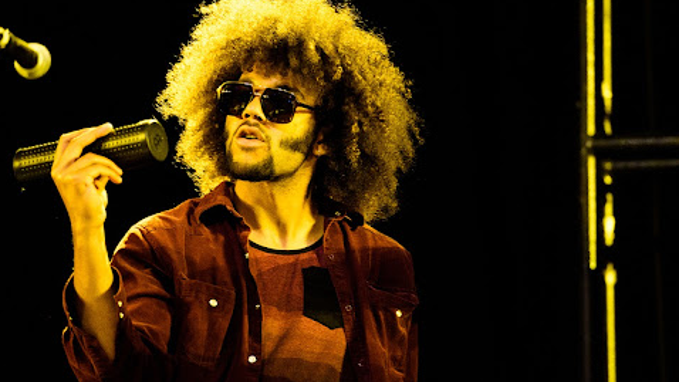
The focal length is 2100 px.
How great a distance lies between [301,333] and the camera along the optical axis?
19.0 feet

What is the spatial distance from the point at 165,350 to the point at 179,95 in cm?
195

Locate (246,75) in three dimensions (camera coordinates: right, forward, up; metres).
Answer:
(-0.30, 6.84, 0.37)

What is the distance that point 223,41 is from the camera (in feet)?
23.9

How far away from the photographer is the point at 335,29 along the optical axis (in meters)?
7.40

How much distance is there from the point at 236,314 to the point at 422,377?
3.43ft

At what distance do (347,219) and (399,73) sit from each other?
91 cm

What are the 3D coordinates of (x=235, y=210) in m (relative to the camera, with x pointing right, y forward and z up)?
(-0.31, 6.25, -0.06)

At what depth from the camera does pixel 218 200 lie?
6291 millimetres

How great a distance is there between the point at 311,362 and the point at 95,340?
0.90 meters

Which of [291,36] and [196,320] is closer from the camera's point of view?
[196,320]

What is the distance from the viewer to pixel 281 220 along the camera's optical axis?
6464 mm

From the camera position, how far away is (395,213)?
7111 millimetres

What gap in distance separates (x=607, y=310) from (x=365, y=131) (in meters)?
3.15

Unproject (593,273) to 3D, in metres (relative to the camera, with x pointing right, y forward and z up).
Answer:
(0.53, 4.40, -0.17)

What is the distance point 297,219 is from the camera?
6502 mm

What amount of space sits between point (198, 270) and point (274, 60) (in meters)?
1.16

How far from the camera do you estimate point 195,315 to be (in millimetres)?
5800

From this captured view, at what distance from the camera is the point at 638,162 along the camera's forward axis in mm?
4597

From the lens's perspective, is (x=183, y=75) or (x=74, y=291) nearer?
(x=74, y=291)

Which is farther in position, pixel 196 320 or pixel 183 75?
pixel 183 75
